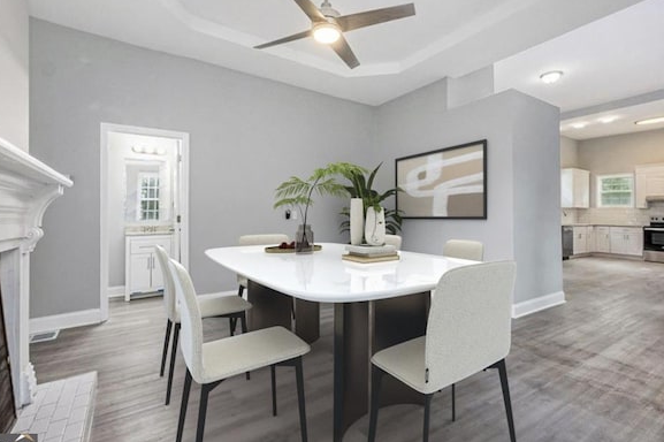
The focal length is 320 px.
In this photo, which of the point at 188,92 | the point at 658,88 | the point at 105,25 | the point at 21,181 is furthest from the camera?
the point at 658,88

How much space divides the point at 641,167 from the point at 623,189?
2.21 ft

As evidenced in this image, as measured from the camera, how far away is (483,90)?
4.09 meters

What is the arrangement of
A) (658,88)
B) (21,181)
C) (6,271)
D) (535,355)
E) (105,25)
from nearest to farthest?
1. (21,181)
2. (6,271)
3. (535,355)
4. (105,25)
5. (658,88)

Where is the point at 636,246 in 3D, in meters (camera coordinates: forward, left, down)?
(7.25, -6.94, 0.58)

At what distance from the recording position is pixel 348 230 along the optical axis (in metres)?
5.03

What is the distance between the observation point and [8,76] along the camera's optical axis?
158 centimetres

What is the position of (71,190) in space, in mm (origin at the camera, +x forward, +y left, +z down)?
(3071, 2512, -297)

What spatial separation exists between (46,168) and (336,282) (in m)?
1.35

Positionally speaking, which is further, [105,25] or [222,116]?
[222,116]

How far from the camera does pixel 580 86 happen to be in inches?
200

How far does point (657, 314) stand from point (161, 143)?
648 centimetres

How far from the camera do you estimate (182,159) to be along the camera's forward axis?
11.9 ft

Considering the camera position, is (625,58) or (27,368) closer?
(27,368)

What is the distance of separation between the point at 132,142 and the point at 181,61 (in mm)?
1608

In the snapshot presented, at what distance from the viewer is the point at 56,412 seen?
1.61 meters

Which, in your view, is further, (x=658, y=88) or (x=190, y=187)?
(x=658, y=88)

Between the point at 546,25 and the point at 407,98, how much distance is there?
1952 millimetres

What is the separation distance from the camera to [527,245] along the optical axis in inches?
140

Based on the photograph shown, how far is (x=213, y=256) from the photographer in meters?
2.12

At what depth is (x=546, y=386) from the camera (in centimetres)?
202

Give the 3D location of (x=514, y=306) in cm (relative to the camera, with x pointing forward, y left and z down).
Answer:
(340, -194, 91)

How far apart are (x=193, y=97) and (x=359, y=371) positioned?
350 cm
